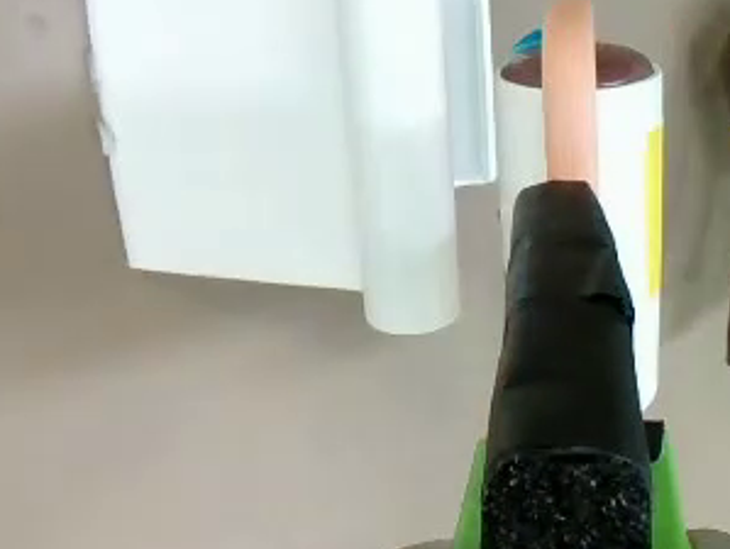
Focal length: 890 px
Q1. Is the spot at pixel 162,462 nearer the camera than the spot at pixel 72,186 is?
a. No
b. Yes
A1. a.

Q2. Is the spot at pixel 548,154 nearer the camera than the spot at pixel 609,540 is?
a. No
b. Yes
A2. a.

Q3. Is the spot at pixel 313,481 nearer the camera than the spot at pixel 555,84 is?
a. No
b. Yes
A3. a.

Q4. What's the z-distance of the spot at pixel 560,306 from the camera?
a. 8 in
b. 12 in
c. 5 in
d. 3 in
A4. c.

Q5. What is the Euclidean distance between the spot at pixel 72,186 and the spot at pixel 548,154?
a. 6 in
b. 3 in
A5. a.

